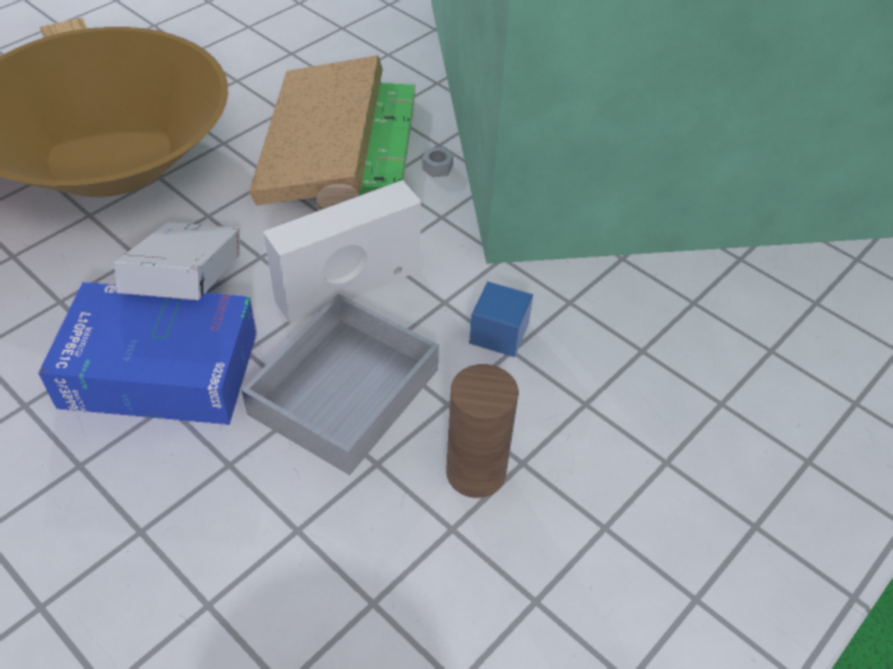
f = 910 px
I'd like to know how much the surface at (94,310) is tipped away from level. 0°
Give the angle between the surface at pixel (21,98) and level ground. 47°
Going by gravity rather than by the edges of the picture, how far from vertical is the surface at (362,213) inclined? 89°
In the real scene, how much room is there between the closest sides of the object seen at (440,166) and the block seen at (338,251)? 2.9 inches
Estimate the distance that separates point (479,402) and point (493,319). 3.9 inches
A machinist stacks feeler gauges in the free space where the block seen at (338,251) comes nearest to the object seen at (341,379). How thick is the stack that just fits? 0.4 inches
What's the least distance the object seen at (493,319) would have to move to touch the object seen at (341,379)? 1.0 inches
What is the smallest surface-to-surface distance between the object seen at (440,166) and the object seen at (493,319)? 5.0 inches
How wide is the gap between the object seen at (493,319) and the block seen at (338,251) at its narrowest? 2.0 inches
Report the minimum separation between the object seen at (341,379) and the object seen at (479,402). 1.5 inches
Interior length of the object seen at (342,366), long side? 3.1 inches
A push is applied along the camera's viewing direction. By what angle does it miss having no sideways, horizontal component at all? 41°
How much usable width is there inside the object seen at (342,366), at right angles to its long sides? 2.5 inches
